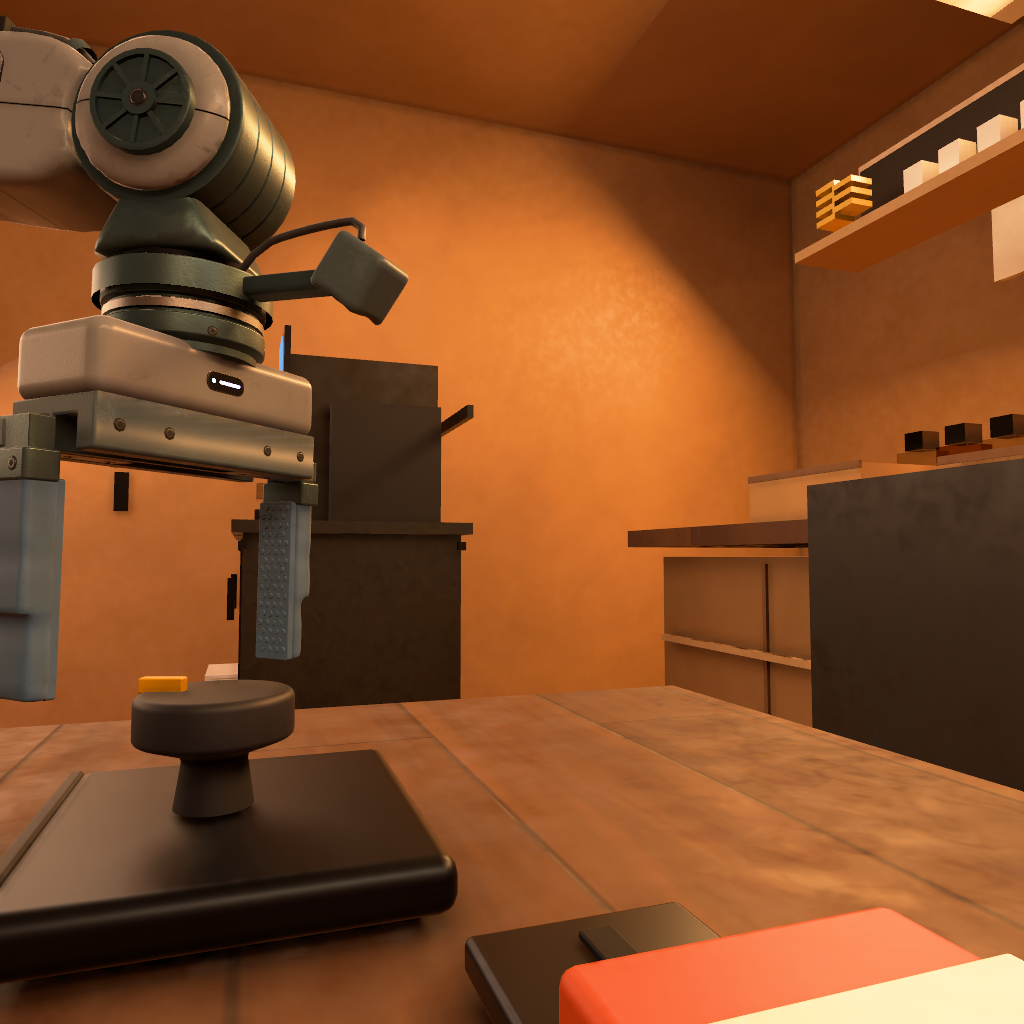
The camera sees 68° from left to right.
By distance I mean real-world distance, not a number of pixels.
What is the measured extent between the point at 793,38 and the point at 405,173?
6.494 feet

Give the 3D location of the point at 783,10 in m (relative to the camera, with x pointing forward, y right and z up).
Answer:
(3.347, 1.195, 2.207)

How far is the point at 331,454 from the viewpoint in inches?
93.48

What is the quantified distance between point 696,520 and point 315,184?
278.1cm

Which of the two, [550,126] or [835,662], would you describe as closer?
[835,662]

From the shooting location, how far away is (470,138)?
416.6 centimetres

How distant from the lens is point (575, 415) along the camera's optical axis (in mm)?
4282

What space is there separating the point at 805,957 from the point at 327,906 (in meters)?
0.169

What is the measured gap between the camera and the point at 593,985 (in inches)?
6.02

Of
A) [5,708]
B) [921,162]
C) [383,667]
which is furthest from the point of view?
[5,708]

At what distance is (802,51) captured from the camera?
11.872ft

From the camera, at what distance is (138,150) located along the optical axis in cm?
28.4

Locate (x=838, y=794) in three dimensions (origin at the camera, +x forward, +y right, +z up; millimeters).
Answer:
(446, 192, -166)

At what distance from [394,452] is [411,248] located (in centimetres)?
199.7

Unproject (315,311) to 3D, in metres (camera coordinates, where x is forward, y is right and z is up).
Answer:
(3.839, -0.992, 1.012)

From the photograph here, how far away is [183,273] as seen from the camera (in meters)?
0.288

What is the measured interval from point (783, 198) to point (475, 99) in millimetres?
2107

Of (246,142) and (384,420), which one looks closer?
(246,142)

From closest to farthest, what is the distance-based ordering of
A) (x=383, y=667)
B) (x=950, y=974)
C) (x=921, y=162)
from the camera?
(x=950, y=974) → (x=383, y=667) → (x=921, y=162)

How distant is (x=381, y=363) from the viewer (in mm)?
2509

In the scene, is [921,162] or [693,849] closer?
[693,849]

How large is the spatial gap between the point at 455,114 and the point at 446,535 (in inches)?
114.37

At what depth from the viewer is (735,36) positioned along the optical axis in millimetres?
3514
